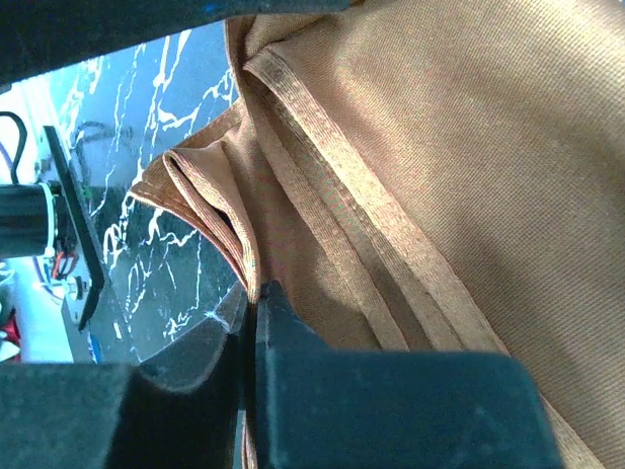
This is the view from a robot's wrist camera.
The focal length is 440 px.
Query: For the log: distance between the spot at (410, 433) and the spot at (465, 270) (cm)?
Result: My estimate is 8 centimeters.
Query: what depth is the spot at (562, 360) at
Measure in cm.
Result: Close to 9 centimeters.
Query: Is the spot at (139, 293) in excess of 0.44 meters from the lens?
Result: no
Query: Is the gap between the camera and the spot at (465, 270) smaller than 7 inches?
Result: yes
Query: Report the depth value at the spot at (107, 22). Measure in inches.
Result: It's roughly 3 inches from the lens.
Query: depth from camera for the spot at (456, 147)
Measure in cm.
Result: Close to 11 centimeters.
